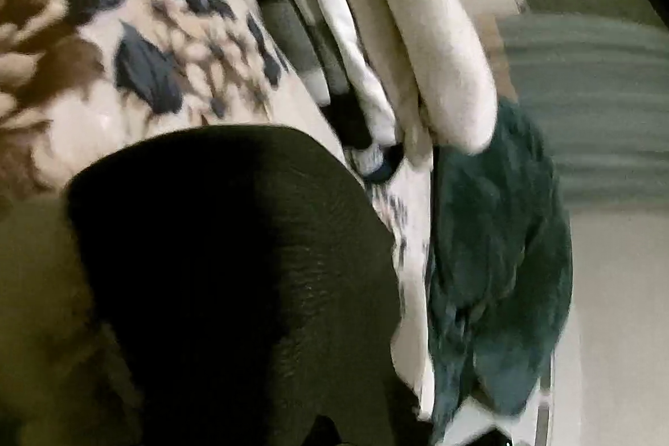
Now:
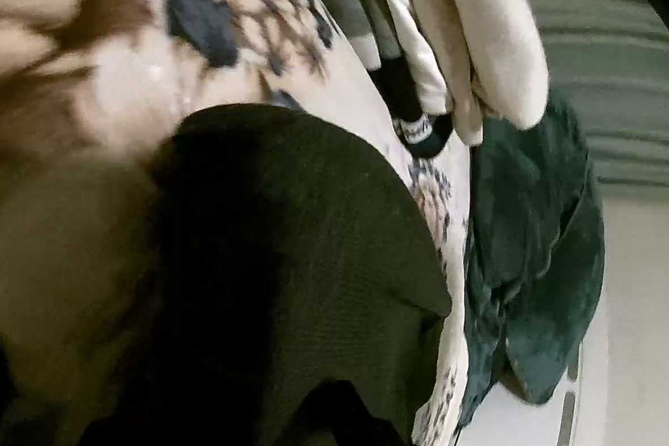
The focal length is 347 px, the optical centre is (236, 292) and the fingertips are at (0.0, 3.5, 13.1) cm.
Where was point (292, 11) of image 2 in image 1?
[238, 54]
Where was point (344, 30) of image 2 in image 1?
[294, 66]
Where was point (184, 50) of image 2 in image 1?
[130, 100]
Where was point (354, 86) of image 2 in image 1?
[301, 122]
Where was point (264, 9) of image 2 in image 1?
[209, 55]
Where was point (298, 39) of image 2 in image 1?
[243, 82]
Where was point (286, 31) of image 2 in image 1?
[231, 75]
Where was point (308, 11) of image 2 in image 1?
[256, 52]
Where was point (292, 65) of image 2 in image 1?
[235, 107]
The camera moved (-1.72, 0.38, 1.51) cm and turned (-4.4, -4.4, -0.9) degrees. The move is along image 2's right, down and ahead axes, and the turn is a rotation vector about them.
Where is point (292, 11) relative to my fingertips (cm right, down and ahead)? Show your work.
Same point in image 1: (238, 54)
Lens distortion: too large to triangulate
Estimated depth ≈ 16.2 cm
Right of the camera ≈ 3.5 cm
Down from the camera ≈ -17.7 cm
Offset = (right, down, depth) - fingertips = (3.5, -17.7, 16.2) - (0.0, 3.5, 13.1) = (3.5, -21.2, 3.1) cm
Between the fingers? no
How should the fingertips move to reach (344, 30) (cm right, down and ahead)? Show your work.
Same point in image 1: (294, 66)
Lens distortion: too large to triangulate
Estimated depth ≈ 20.8 cm
Right of the camera ≈ 8.6 cm
Down from the camera ≈ -20.9 cm
Offset = (right, down, depth) - fingertips = (8.6, -20.9, 20.8) - (0.0, 3.5, 13.1) = (8.6, -24.4, 7.7) cm
Between the fingers? no
